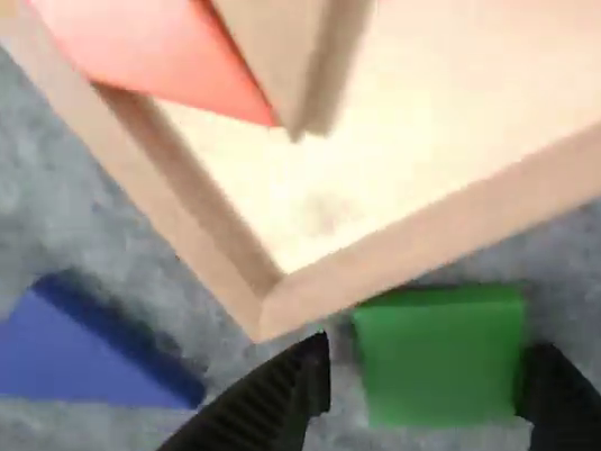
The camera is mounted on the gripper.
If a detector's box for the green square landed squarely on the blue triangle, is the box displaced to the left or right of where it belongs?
left
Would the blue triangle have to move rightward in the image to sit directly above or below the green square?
yes
